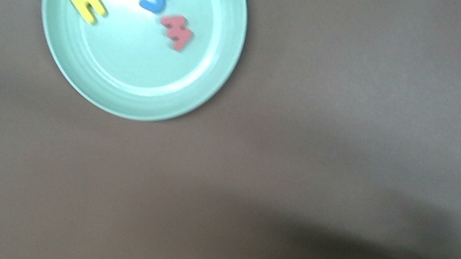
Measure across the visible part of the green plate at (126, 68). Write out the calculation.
True size ≈ 19.8 cm
Edge pixels: (43, 27), (246, 27)
Size in the image = 246 - 43 = 203 px
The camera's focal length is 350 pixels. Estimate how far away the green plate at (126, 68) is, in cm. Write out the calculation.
Distance from the camera = focal length * true size / size in the image = 350 * 19.8 / 203 = 34.1 cm
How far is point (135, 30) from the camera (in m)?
0.36
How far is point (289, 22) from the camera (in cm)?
35.6
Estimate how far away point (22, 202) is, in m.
0.42
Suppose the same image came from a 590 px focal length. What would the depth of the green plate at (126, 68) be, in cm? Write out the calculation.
Distance from the camera = focal length * true size / size in the image = 590 * 19.8 / 203 = 57.5 cm
